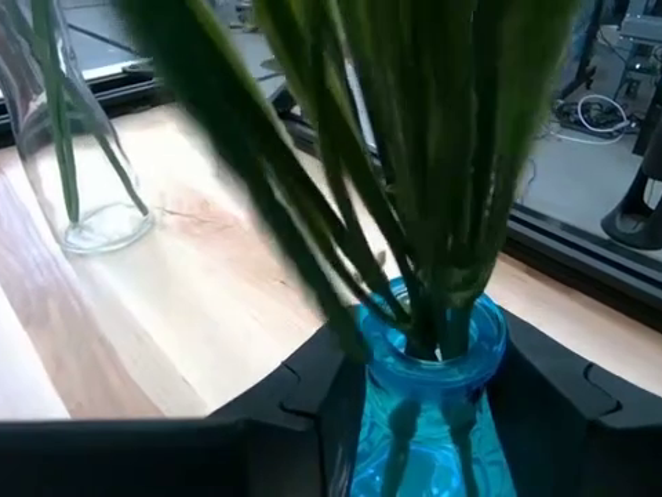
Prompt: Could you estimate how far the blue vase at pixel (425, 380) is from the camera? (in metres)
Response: About 0.082 m.

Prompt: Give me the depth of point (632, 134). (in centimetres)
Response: About 235.2 cm.

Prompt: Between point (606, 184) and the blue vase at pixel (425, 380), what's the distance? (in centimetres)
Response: About 232.0 cm.

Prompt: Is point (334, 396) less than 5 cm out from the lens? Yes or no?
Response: No.

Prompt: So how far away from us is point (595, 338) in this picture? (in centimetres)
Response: About 21.4 cm.

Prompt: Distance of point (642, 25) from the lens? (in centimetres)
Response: About 222.2 cm.

